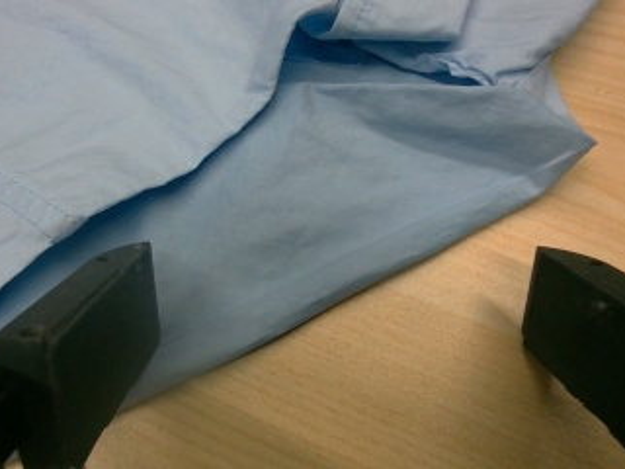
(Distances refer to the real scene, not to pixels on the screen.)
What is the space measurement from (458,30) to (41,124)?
0.119 metres

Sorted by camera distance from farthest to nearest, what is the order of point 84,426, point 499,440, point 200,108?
point 200,108, point 499,440, point 84,426

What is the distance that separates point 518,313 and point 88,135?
11.9 cm

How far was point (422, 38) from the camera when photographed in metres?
0.117

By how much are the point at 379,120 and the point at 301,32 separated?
0.147ft

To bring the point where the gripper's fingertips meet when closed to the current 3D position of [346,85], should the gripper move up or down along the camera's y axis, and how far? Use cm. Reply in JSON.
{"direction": "up", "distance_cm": 4.6}

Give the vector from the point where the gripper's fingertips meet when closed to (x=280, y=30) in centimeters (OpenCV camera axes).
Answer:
(-1.5, -6.4, 0.7)

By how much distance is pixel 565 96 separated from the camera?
13.7 centimetres

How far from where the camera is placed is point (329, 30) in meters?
0.119

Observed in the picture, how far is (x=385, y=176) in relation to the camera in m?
0.105

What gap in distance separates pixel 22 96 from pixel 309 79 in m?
0.084

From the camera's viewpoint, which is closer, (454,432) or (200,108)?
(454,432)

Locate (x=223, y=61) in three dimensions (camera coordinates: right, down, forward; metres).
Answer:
(-0.027, -0.053, 0.129)

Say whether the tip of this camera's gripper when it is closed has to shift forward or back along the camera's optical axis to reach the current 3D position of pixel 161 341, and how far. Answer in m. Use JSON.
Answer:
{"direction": "back", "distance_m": 0.025}

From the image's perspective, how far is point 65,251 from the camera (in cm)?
9.6

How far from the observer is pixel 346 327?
10.1 centimetres

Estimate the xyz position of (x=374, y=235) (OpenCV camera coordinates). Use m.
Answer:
(0.014, 0.000, 0.099)

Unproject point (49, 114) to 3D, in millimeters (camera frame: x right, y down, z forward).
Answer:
(-74, -34, 117)

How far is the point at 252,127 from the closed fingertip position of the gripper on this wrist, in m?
0.041

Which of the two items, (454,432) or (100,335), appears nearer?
(100,335)

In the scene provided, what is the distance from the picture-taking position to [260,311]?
9.0cm

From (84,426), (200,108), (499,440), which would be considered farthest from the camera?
(200,108)

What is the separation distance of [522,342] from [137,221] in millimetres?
95

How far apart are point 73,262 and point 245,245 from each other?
3.9 cm

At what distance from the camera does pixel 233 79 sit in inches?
4.87

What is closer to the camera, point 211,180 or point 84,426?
point 84,426

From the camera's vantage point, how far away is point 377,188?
10.4cm
